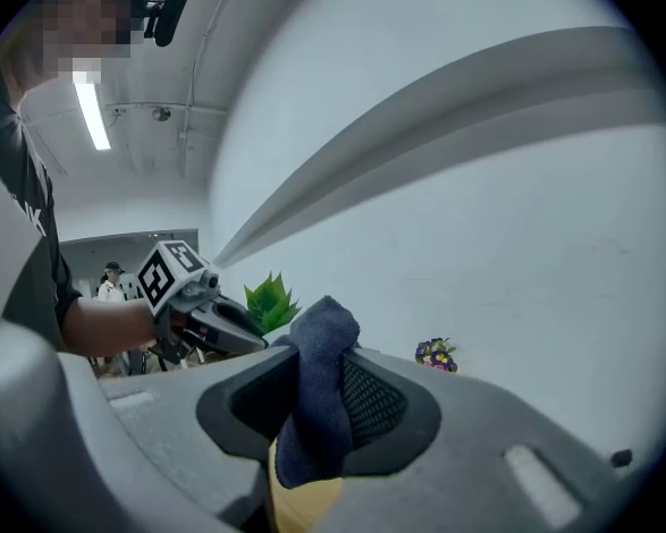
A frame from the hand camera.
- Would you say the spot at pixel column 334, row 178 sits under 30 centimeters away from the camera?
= No
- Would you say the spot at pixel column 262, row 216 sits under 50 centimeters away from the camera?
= No
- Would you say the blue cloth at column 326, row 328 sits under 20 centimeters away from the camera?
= Yes
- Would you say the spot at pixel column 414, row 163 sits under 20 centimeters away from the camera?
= No
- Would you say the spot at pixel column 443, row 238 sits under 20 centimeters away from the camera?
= No
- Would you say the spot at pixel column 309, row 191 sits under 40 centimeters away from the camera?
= No
